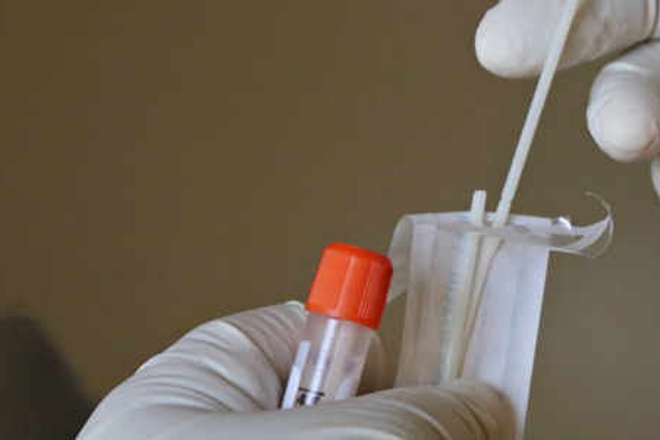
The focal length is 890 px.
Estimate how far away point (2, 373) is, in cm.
26.6
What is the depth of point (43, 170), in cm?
27.1
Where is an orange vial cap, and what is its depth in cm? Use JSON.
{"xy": [351, 285], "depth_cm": 17.3}
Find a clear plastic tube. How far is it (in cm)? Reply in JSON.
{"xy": [327, 361], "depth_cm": 18.6}
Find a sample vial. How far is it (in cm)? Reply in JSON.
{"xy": [338, 324], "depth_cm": 18.3}
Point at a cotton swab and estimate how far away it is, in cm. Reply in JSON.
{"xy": [465, 294], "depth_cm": 19.7}
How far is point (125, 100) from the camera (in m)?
0.288
